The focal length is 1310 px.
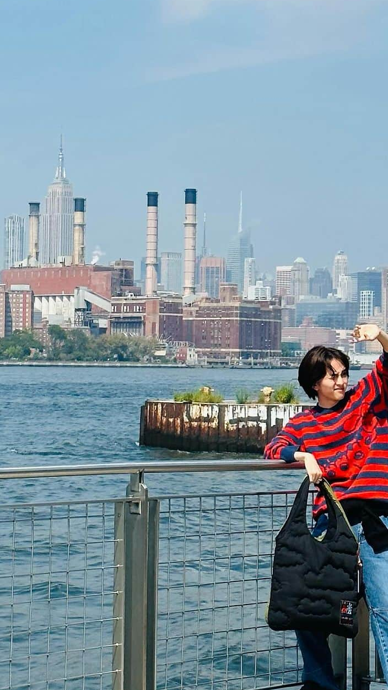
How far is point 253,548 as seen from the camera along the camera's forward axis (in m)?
17.5

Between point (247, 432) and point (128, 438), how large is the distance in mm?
11685

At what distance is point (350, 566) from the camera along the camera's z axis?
5.65 m

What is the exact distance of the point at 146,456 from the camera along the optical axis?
48.0 meters

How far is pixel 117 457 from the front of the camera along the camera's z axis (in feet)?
157

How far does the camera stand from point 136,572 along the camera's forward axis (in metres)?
5.52

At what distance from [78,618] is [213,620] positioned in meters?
4.02

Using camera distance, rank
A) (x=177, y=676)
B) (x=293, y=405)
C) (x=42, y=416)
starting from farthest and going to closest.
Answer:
(x=42, y=416), (x=293, y=405), (x=177, y=676)

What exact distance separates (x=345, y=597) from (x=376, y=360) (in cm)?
104

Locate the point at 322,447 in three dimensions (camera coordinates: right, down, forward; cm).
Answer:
(58, 46, 590)

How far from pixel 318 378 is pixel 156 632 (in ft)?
4.34

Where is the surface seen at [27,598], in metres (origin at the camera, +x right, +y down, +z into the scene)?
(-1.86, 2.83, 14.54)

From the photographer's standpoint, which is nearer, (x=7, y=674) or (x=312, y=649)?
(x=312, y=649)

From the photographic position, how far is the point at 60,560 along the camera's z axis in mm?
17529

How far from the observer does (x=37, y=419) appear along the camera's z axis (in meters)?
69.8

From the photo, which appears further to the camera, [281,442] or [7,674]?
[7,674]

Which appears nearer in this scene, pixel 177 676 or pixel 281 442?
pixel 281 442

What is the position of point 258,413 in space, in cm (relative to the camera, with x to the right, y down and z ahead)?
(226, 242, 4601)

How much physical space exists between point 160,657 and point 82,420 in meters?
58.3

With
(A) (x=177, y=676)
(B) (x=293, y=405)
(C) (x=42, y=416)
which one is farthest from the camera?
(C) (x=42, y=416)

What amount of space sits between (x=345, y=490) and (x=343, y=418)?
32 cm

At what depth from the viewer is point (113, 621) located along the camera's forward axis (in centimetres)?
551

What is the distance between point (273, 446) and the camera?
588cm
